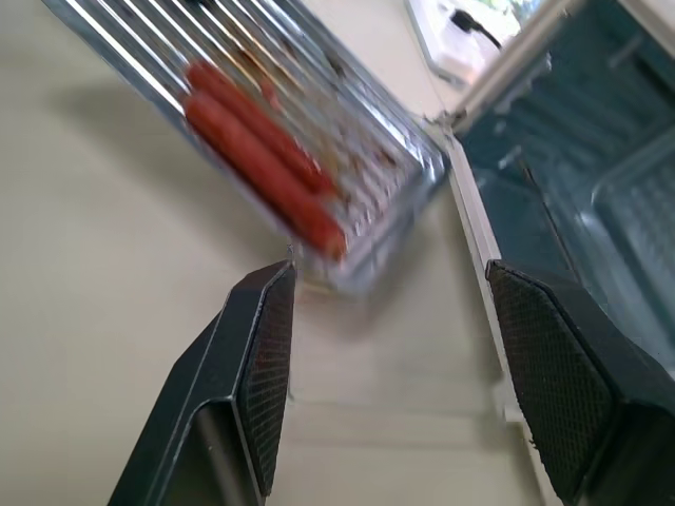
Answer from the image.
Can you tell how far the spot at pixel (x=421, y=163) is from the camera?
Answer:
That's 29.0 cm.
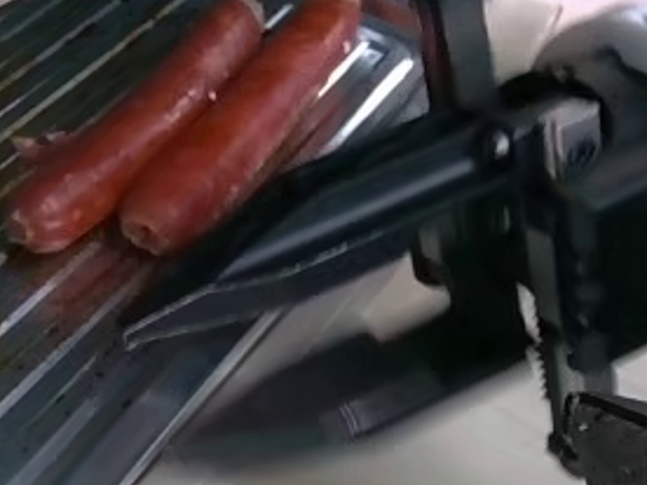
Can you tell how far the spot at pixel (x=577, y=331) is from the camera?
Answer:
That's 16.3 cm.
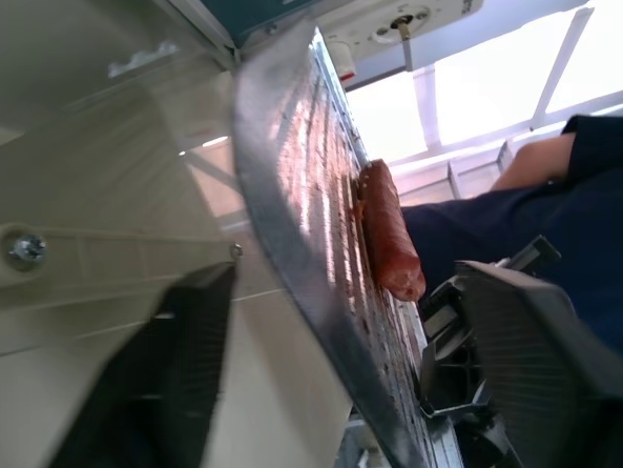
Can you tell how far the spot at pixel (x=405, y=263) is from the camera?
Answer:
That's 14.8 cm.
